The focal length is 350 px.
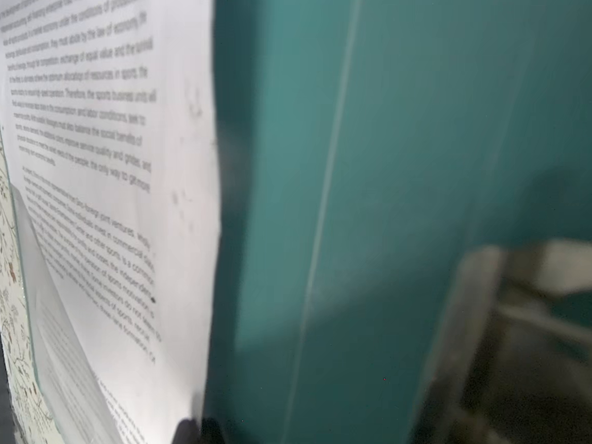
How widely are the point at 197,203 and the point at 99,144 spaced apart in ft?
0.156

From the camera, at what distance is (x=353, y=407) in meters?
0.065

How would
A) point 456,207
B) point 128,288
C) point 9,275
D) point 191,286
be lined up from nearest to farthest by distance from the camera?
point 456,207 < point 191,286 < point 128,288 < point 9,275

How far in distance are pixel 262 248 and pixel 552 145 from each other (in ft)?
0.142

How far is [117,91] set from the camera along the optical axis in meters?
0.087

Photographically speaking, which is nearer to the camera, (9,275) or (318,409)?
(318,409)

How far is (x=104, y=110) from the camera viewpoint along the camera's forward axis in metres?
0.093

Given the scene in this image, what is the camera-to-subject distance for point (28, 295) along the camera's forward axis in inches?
8.19

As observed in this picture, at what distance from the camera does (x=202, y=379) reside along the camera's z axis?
9.1 centimetres

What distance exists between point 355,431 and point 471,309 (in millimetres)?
30

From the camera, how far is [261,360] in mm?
77

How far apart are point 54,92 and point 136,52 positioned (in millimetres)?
66

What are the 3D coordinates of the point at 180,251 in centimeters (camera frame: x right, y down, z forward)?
(-3.0, 0.7, 8.7)

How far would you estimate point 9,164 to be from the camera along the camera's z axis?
18.5 cm

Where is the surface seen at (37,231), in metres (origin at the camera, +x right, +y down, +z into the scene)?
(-0.148, 0.004, 0.170)

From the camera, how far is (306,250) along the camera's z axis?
6.6 centimetres

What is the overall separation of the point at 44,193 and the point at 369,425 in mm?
168

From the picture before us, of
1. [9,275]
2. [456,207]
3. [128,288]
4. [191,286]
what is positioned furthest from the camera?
[9,275]

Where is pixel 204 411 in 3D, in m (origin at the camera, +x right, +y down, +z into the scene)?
(-0.026, 0.050, 0.093)

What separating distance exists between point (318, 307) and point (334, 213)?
0.66 inches

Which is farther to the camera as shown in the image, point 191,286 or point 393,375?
point 191,286

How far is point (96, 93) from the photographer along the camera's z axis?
0.308ft

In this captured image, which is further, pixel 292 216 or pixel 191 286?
pixel 191 286
